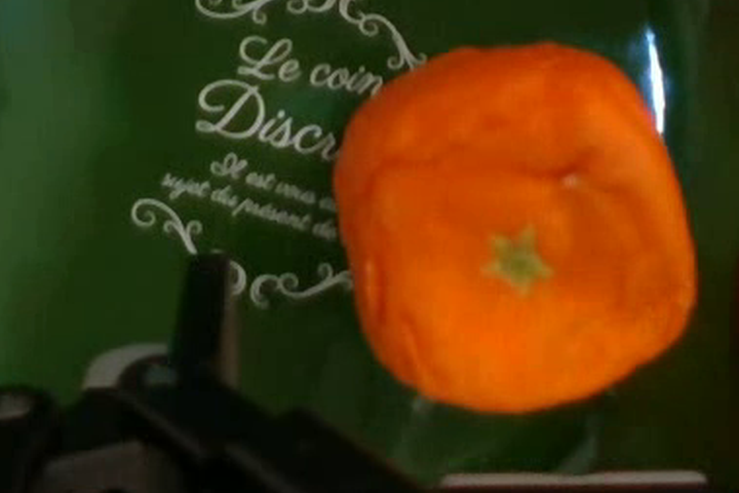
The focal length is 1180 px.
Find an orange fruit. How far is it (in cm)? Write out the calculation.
Location: (515, 227)
Endpoints: (474, 48), (555, 408)
Size in the image = √((555 - 474)² + (408 - 48)²) = 369 px
True size ≈ 6.0 cm
Depth = focal length × true size / size in the image = 1180 × 6.0 / 369 = 19.2 cm
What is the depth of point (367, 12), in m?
0.231
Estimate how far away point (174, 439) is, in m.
0.119
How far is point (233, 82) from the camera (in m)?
0.234
